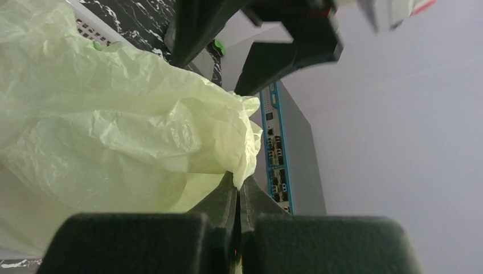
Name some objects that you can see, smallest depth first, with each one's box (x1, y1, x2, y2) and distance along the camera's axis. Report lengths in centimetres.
- white plastic basket: [66, 0, 130, 45], 39.3 cm
- gray network switch: [260, 81, 326, 215], 45.5 cm

